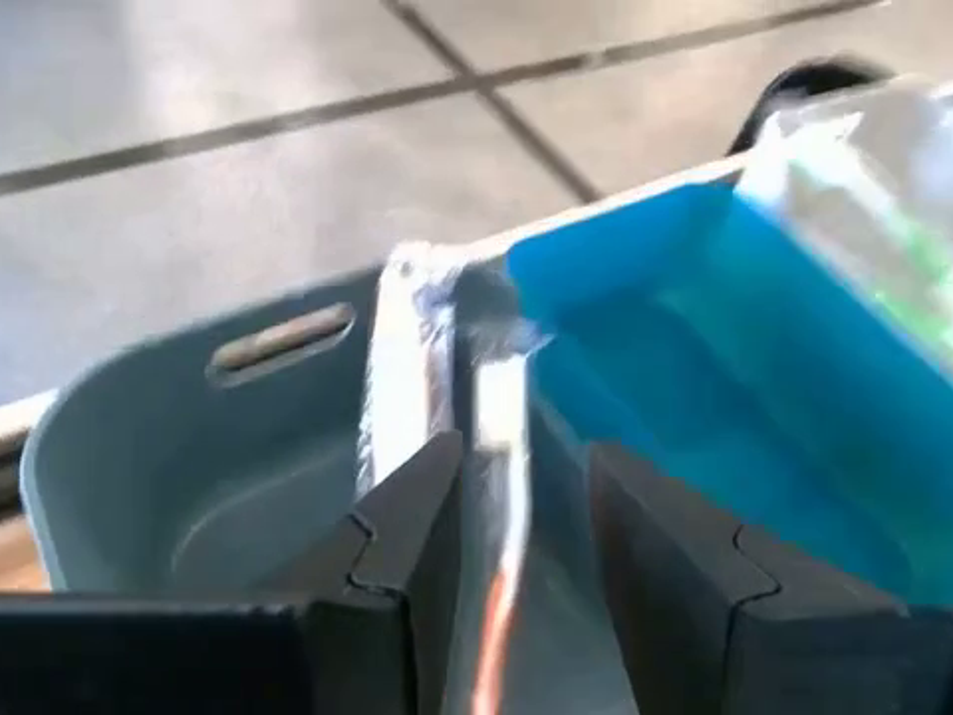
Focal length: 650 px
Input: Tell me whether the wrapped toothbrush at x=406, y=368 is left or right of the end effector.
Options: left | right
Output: left
